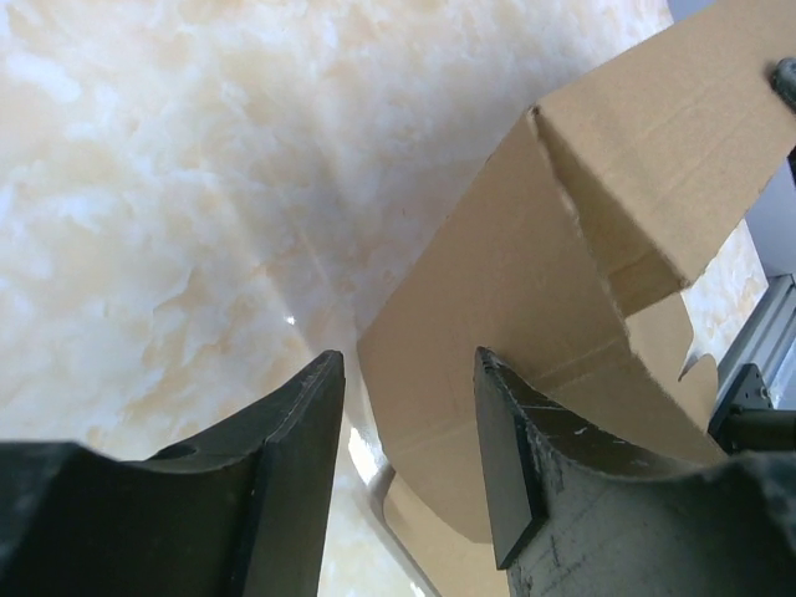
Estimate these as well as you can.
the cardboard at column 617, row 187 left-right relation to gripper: right
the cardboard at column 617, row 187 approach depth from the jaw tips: 0.017 meters
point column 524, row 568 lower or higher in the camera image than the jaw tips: lower
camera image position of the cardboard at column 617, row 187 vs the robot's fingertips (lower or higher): higher
